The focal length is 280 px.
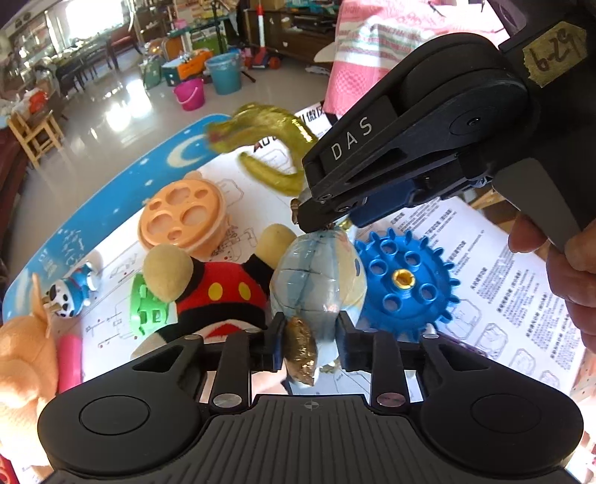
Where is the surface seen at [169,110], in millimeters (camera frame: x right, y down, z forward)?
(-947, -962, 1545)

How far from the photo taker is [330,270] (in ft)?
0.45

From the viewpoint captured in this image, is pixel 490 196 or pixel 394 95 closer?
pixel 394 95

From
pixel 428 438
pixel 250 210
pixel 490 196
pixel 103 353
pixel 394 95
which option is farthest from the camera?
pixel 490 196

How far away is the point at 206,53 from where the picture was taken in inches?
66.94

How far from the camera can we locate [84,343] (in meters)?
0.24

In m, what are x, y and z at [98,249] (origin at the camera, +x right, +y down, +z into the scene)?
(-0.292, -0.003, 0.306)

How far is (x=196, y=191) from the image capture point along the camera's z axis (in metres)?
0.30

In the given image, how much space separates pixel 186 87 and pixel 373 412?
76.06 inches

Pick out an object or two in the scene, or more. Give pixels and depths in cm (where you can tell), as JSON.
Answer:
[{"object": "blue gear", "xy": [405, 279], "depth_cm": 26.9}, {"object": "printed instruction sheet", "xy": [521, 298], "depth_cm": 25.5}, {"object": "orange round lid", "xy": [182, 216], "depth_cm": 27.7}, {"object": "red plush toy", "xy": [220, 290]}, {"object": "orange plush animal", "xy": [21, 354]}]

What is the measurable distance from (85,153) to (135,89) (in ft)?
3.56

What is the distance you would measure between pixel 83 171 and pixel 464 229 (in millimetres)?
1927

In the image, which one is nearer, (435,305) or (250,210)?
(435,305)

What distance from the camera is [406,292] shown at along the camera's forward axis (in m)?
0.26

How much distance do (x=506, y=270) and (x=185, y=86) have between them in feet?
6.23

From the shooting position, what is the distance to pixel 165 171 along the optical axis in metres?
0.41

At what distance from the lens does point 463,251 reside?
29.7 centimetres

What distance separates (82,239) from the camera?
0.34 metres
